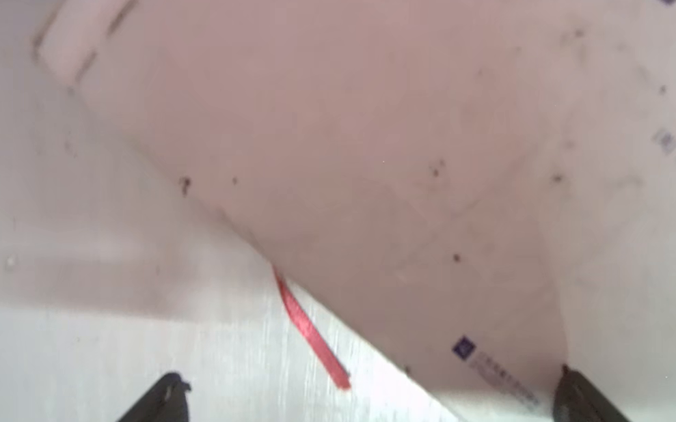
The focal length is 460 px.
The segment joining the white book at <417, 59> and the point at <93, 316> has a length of 0.097 metres.
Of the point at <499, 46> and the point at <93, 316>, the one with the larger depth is the point at <93, 316>.
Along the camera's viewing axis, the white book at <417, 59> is 0.080 metres out.
